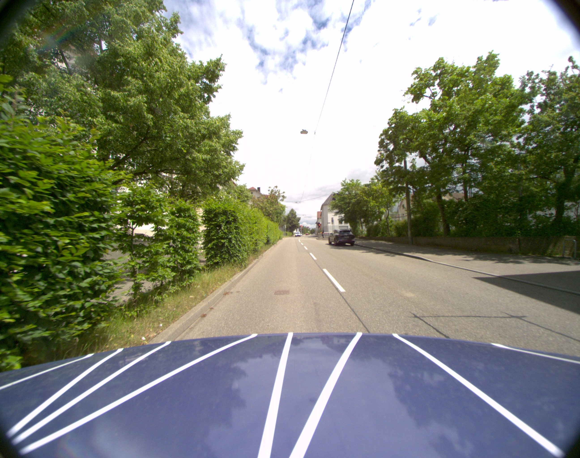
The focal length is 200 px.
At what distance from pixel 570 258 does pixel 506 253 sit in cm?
183

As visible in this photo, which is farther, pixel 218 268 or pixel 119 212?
pixel 218 268

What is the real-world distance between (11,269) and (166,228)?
7.84ft

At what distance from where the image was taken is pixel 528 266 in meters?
7.32

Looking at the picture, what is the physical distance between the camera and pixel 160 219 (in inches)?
142

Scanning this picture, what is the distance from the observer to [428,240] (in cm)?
1541

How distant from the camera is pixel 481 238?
1101cm

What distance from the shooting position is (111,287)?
247 centimetres

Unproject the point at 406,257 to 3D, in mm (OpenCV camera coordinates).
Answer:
(6356, 1418, 11252)

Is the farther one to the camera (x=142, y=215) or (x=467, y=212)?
(x=467, y=212)

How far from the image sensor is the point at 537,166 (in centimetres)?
824

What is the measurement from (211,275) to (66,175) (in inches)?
194

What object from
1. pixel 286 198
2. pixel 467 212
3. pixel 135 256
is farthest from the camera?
pixel 286 198

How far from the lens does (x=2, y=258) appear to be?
1.47 meters

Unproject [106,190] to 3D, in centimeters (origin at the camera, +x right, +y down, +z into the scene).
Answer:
(-213, -47, 235)

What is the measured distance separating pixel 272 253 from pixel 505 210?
1353 centimetres

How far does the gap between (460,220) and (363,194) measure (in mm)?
13969

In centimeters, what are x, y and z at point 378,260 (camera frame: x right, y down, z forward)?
(439, 147, 1024)

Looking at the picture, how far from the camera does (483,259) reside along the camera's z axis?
9.08 m

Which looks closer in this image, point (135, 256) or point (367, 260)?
point (135, 256)

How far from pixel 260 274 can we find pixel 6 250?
6683 millimetres

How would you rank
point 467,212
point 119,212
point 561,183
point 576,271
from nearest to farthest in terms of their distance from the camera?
point 119,212, point 576,271, point 561,183, point 467,212

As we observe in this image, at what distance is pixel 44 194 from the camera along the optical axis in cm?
178
